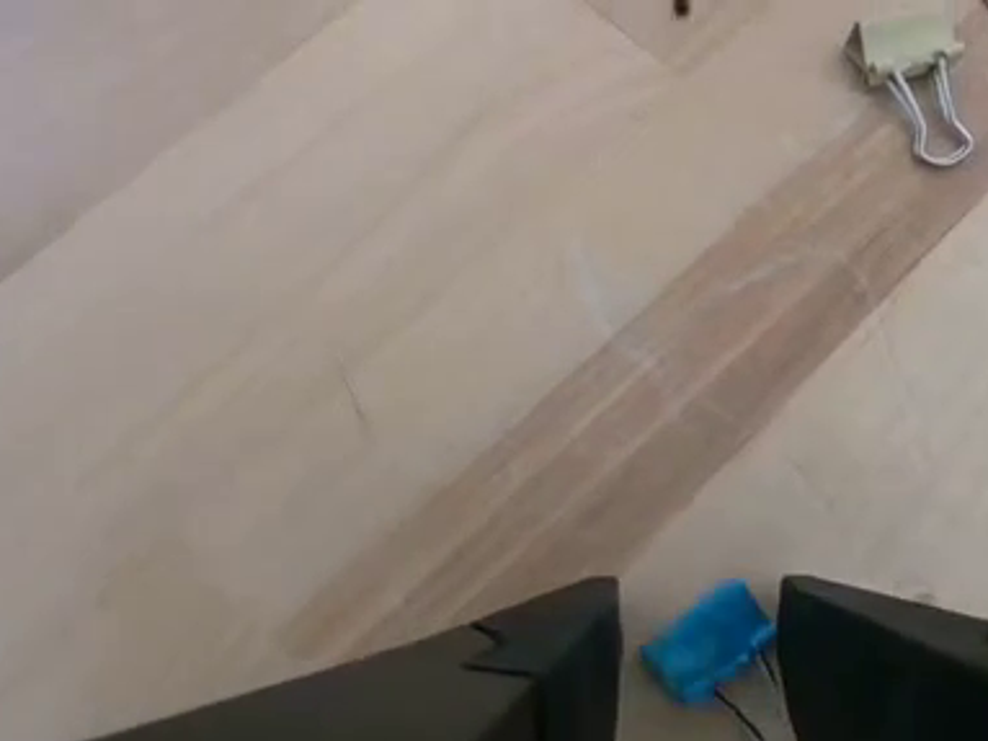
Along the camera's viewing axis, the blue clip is 10 centimeters out.
